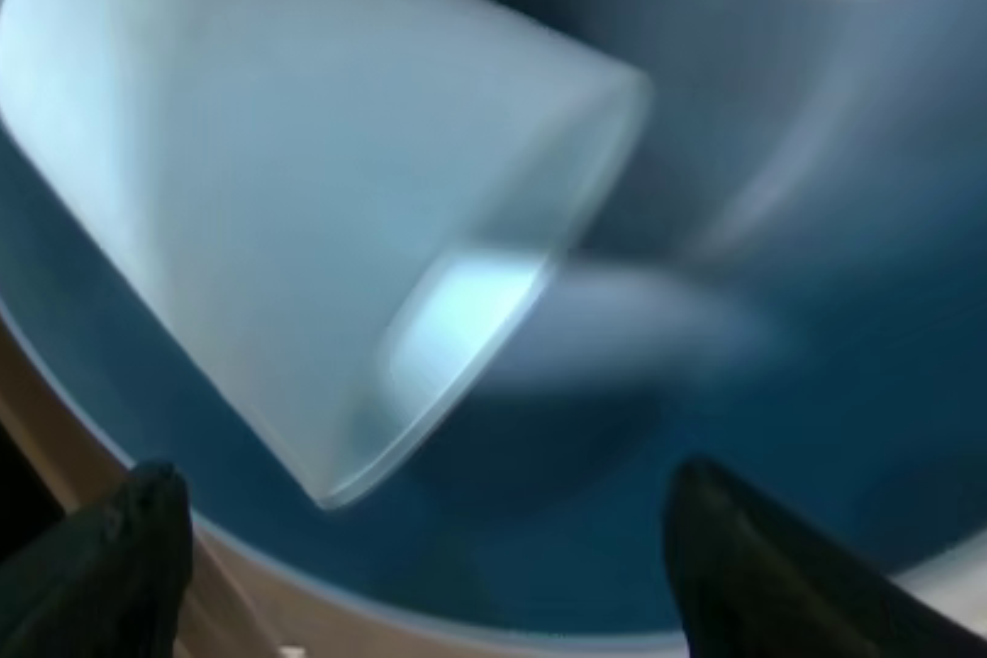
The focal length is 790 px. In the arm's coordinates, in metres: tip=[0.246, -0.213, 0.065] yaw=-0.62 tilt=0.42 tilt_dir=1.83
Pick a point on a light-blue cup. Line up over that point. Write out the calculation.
Light-blue cup: pixel (327, 145)
Going straight down, the gripper lands at: (526, 325)
Offset right in the image ≈ -0.012 m
Offset up in the image ≈ 0.042 m
Image right, in the arm's axes = (cos(yaw), sin(yaw)) = (cos(-0.62), sin(-0.62)) = (0.814, -0.581)
Image up, in the arm's axes = (-sin(yaw), cos(yaw)) = (0.581, 0.814)
Move = offset right · image right + offset up · image up = -0.012 · (0.814, -0.581) + 0.042 · (0.581, 0.814) = (0.015, 0.041) m
Target = tip + move = (0.246, -0.213) + (0.015, 0.041) = (0.261, -0.172) m
Distance to move = √(0.015² + 0.041²) = 0.044 m
Lined up to begin with (within 0.02 m)? 0.044 ≥ 0.02, so no
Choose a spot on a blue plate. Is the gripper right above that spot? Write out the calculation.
Blue plate: pixel (868, 303)
Going straight down, the gripper lands at: (526, 325)
Offset right in the image ≈ 0.058 m
Offset up in the image ≈ 0.015 m
Image right, in the arm's axes = (cos(yaw), sin(yaw)) = (cos(-0.62), sin(-0.62)) = (0.814, -0.581)
Image up, in the arm's axes = (-sin(yaw), cos(yaw)) = (0.581, 0.814)
Move = offset right · image right + offset up · image up = 0.058 · (0.814, -0.581) + 0.015 · (0.581, 0.814) = (0.056, -0.021) m
Target = tip + move = (0.246, -0.213) + (0.056, -0.021) = (0.302, -0.234) m
Distance to move = √(0.056² + (-0.021)²) = 0.060 m
Lined up (within 0.02 m)? 0.060 ≥ 0.02, so no
